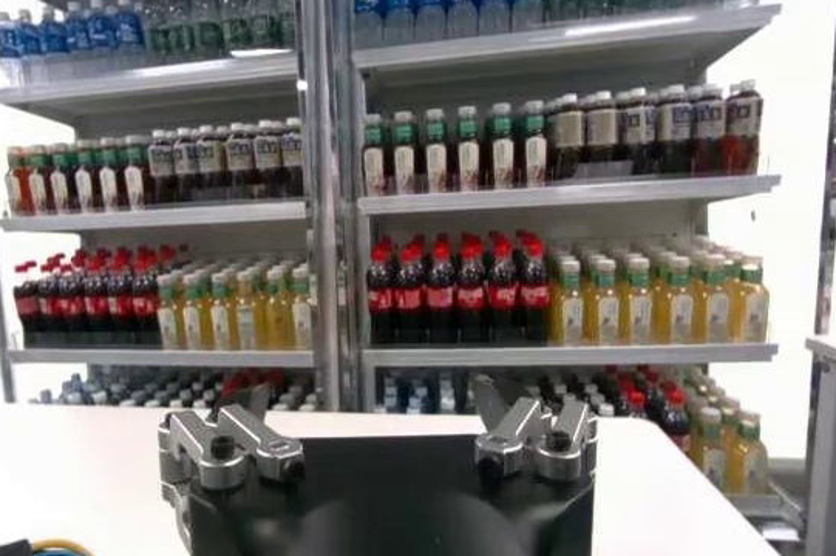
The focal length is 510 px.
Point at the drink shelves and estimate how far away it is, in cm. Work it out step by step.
Location: (541, 192)
Endpoints: (359, 204), (775, 186)
Size in pixels = sqrt((775 - 359)^2 + (204 - 186)^2) = 416 px
Actual size: about 85.9 cm
Depth = focal length * actual size / size in pixels = 510 * 85.9 / 416 = 105.3 cm
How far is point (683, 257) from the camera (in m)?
1.090
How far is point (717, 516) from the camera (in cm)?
43.6
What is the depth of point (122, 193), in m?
1.330
